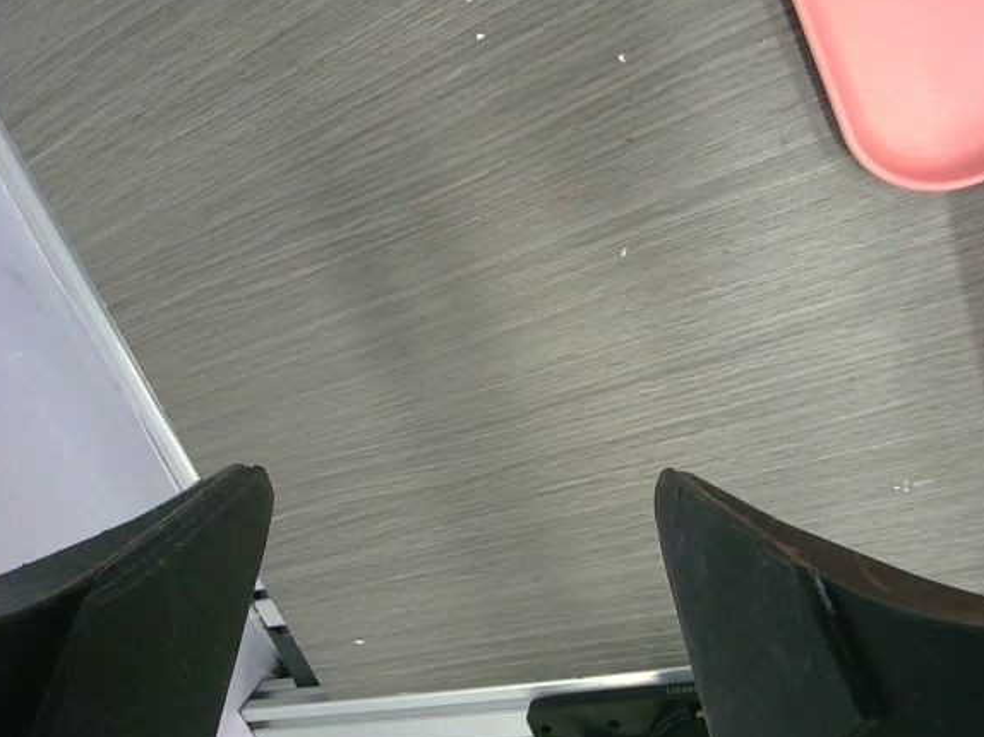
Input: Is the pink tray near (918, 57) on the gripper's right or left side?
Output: Right, I think.
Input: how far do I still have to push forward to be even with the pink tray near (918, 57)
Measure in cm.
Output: Around 14.7 cm forward.
